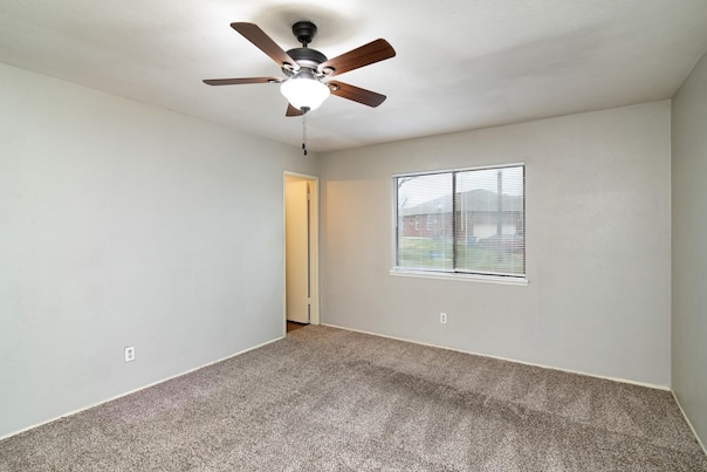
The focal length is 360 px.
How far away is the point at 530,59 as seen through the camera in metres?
2.27

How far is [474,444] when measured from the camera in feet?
7.62

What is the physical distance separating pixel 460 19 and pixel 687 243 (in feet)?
7.51

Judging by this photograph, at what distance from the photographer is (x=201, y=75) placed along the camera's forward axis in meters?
2.54

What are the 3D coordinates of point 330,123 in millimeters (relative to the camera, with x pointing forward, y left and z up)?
(3675, 231, 1146)

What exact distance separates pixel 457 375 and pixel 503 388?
0.43 metres

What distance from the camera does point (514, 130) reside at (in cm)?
368

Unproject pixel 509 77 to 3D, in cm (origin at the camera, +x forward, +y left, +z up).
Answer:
(256, -112, 113)

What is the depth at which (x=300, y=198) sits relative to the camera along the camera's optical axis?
528 cm

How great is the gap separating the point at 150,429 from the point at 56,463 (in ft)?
1.65

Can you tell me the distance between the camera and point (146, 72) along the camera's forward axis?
8.21ft

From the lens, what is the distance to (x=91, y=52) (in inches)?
87.7

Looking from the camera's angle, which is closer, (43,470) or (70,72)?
(43,470)

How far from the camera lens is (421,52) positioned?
86.5 inches

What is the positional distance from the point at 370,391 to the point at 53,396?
2372 mm

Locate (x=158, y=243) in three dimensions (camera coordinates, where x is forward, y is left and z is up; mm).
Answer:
(3280, 1763, -64)

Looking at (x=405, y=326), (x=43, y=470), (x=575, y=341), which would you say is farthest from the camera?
(x=405, y=326)

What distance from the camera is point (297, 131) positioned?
13.1 feet

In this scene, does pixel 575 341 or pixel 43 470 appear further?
pixel 575 341

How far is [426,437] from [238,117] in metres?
3.17

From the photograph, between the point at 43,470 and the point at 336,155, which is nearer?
the point at 43,470

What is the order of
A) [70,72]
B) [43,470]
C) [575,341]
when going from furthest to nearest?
1. [575,341]
2. [70,72]
3. [43,470]

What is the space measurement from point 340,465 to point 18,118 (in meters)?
3.10
